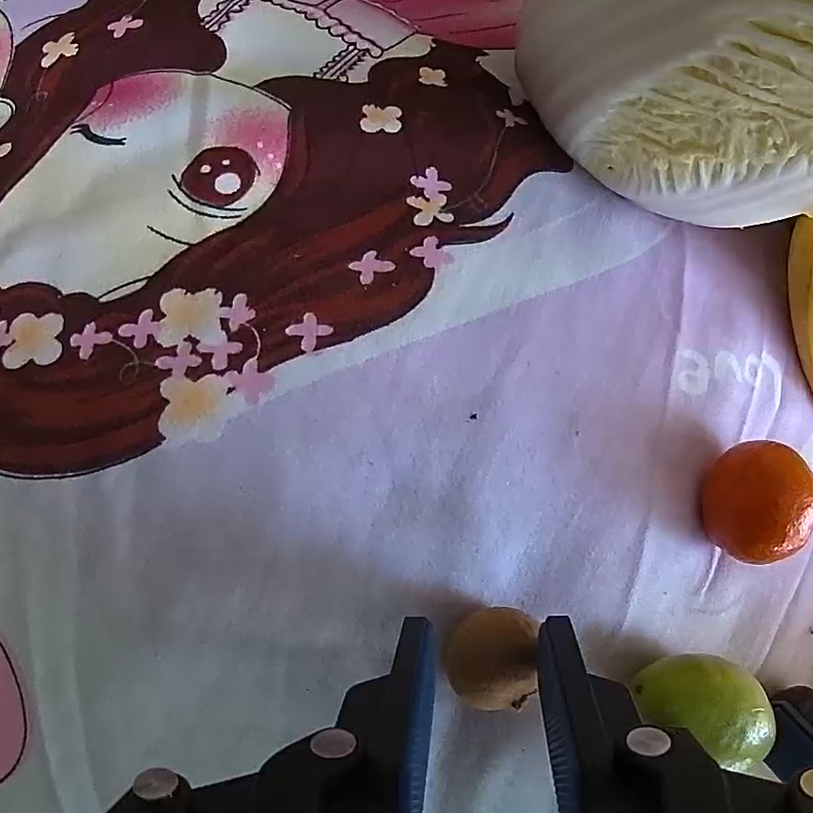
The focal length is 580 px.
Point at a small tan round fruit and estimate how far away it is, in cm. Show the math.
Pixel: (492, 648)
Opposite edges: (489, 710), (492, 607)
Apparent size = √((492 − 489)² + (710 − 607)²) = 103 px
Real size ≈ 2.5 cm
Distance from the camera = focal length × real size / apparent size = 580 × 2.5 / 103 = 14.1 cm
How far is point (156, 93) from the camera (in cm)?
11.7
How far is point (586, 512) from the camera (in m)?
0.153
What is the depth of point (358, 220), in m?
0.139
